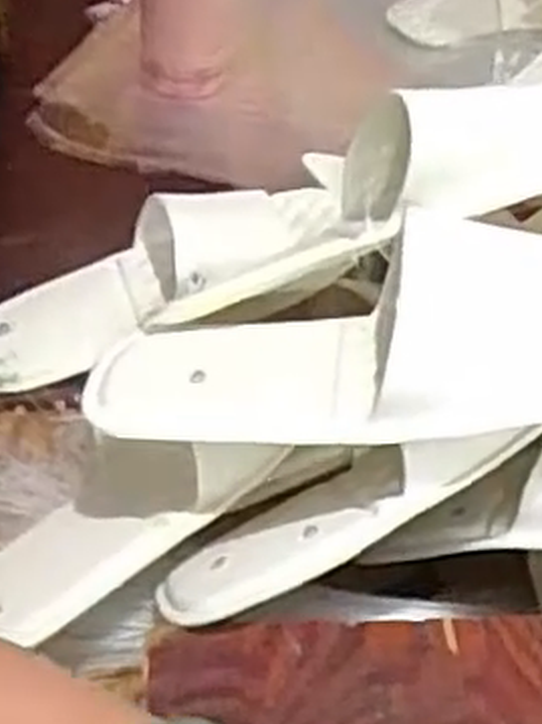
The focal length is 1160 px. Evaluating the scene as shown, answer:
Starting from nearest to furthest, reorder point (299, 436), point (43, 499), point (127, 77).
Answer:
1. point (299, 436)
2. point (43, 499)
3. point (127, 77)

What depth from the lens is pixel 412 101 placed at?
52.0 centimetres

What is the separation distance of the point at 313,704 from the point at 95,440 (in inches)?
7.57

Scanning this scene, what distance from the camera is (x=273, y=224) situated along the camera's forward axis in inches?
26.17

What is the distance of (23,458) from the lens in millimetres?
596

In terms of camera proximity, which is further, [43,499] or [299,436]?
[43,499]

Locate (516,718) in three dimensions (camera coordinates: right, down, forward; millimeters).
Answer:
(98, 142, 452)

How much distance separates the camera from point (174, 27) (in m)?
0.872

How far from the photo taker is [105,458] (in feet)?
1.892

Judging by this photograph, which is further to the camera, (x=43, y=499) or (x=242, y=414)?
(x=43, y=499)

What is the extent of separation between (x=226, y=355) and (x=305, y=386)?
46 millimetres

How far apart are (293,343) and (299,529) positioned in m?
0.084

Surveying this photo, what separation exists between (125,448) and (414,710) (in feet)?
0.657

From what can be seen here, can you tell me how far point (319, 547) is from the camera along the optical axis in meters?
0.479

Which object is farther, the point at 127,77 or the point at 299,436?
the point at 127,77

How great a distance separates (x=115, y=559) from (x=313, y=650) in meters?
0.095

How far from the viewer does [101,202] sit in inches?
31.70

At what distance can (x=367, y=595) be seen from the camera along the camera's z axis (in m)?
0.546

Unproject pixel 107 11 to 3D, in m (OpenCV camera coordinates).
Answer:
(-0.130, -0.282, 0.955)

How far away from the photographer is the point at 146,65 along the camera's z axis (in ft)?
3.016

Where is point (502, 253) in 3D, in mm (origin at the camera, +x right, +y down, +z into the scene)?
(106, -50, 521)

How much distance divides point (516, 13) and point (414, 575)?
0.637 m

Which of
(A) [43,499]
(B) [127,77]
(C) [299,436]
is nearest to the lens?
(C) [299,436]
